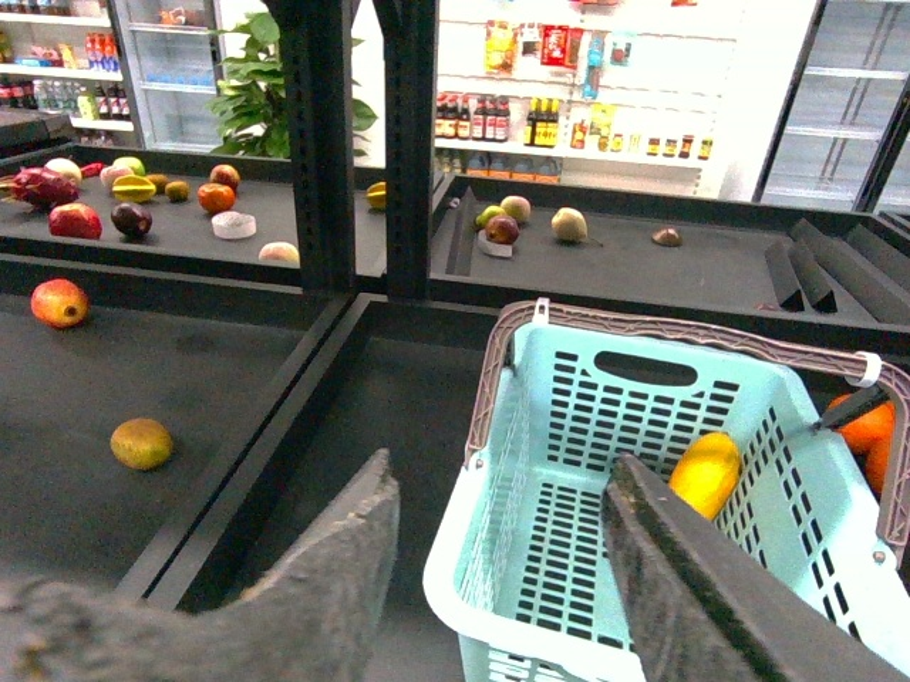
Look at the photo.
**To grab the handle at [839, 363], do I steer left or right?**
Right

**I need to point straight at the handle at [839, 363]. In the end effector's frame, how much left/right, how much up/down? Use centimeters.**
24.2 centimeters to the right; 12.2 centimeters down

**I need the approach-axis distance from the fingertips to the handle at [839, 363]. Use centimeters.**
23.5 centimeters

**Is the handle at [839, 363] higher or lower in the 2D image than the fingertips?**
Higher

